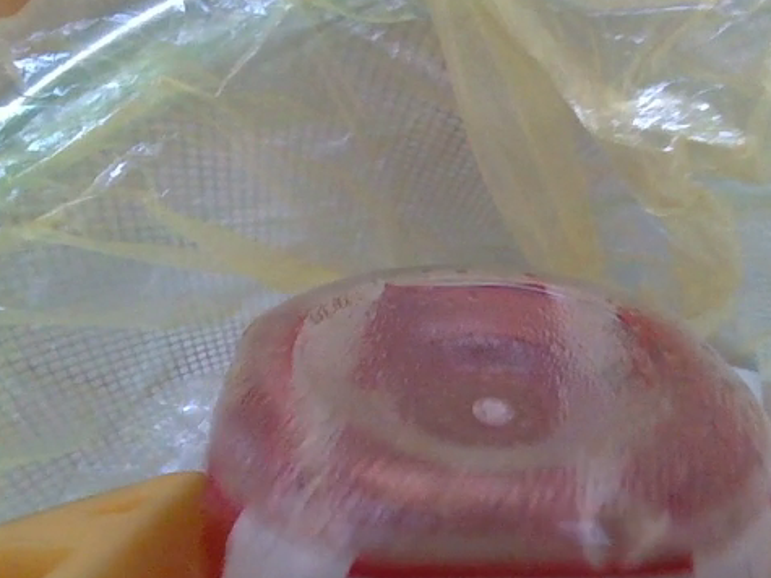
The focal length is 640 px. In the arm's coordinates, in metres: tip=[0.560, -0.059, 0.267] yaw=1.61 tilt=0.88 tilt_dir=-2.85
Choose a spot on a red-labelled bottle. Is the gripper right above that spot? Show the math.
Red-labelled bottle: at (468, 463)
Where the gripper would land: (465, 505)
Error right in the image ≈ 0.010 m
Error up in the image ≈ 0.003 m
Image right, in the arm's axes = (cos(yaw), sin(yaw)) = (cos(1.61), sin(1.61)) = (-0.039, 0.999)
Image up, in the arm's axes = (-sin(yaw), cos(yaw)) = (-0.999, -0.039)
Move = error right × image right + error up × image up = 0.010 × (-0.039, 0.999) + 0.003 × (-0.999, -0.039) = (-0.003, 0.010) m
Target = tip + move = (0.560, -0.059) + (-0.003, 0.010) = (0.557, -0.049) m
Length of the move = √((-0.003)² + 0.010²) = 0.010 m
Lined up (within 0.02 m)? 0.010 < 0.02, so yes
